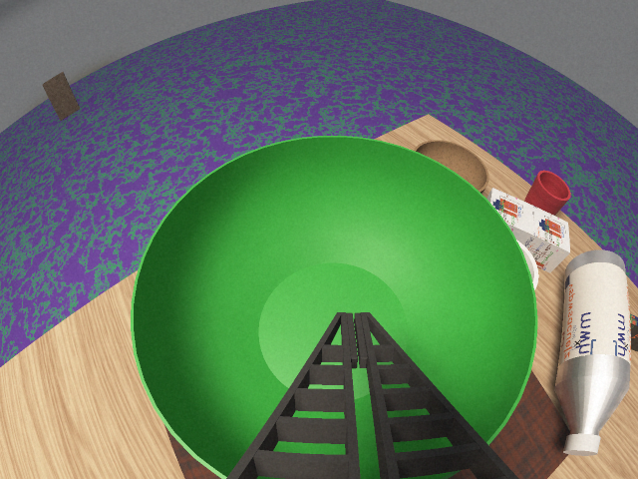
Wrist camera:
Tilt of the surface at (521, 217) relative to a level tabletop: 0 degrees
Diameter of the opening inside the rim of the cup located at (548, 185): 4.2 cm
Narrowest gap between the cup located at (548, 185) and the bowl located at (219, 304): 15.9 cm
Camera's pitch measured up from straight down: 35 degrees
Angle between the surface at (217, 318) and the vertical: 49 degrees
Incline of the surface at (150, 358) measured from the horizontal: 86 degrees
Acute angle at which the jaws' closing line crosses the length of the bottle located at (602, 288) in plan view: 65 degrees
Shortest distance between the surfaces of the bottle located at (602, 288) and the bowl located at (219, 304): 8.4 cm
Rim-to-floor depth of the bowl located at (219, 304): 9.1 cm
